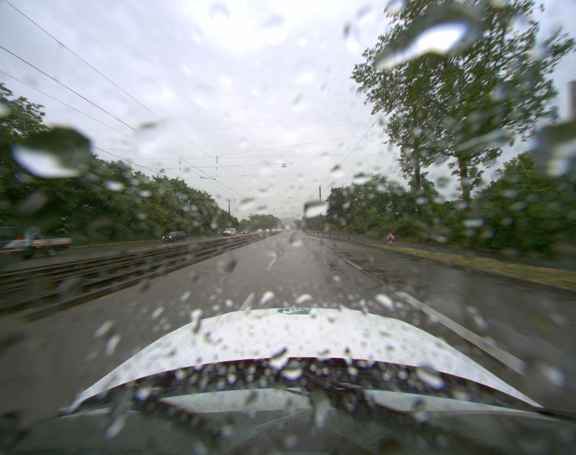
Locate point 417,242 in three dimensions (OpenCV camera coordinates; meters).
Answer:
(10.37, 1.33, 17.84)

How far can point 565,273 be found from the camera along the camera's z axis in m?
6.26

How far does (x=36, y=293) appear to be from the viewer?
5.66 meters

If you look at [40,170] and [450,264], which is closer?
[450,264]

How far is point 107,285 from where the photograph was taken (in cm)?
623

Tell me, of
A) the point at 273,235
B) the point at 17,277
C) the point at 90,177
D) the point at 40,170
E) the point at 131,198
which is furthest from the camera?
the point at 273,235

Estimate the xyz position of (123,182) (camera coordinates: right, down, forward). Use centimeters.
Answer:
(-2893, -737, 3710)

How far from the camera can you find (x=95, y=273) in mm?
7510

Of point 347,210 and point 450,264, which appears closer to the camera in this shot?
point 450,264

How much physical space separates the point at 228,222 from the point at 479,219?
2854 inches

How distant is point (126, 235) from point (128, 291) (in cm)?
3310

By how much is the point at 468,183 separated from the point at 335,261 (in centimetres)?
1083

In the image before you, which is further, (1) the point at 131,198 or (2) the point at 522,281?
(1) the point at 131,198

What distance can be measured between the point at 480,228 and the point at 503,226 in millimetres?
1755

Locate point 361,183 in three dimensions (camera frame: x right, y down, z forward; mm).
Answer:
(11193, -6736, 34542)

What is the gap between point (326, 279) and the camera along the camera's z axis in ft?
20.7

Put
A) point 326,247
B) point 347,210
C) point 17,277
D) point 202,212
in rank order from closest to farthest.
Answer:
1. point 17,277
2. point 326,247
3. point 347,210
4. point 202,212

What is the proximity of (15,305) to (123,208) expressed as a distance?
29.1 metres

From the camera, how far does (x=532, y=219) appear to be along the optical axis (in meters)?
10.4

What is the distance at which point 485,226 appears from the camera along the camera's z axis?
41.4 feet

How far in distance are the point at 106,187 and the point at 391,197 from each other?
3629 centimetres

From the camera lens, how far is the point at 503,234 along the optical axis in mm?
11348

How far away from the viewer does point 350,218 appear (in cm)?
3906
